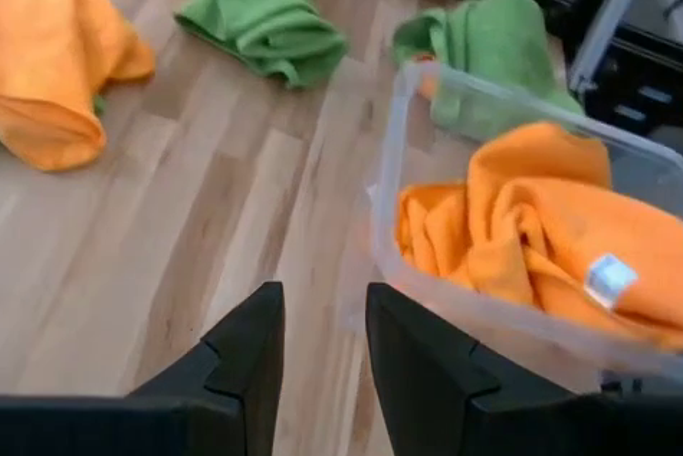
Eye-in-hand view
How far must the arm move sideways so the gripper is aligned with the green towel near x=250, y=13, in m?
0.051 m left.
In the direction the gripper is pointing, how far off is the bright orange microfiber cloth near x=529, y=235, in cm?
21.2 cm.
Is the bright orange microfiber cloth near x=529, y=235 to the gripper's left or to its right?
Right.
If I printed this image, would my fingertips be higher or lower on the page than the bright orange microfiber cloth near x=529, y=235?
Lower.
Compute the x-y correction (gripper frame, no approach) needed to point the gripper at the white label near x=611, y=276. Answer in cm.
18.6 cm right; 7.0 cm down.
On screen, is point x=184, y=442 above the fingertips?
No.
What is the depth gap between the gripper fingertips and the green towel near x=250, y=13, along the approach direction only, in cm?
43.6 cm.
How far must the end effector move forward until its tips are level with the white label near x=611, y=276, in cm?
15.7 cm.
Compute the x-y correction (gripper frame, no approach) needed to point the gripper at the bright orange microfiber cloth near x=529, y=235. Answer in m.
0.161 m right; 0.064 m down.
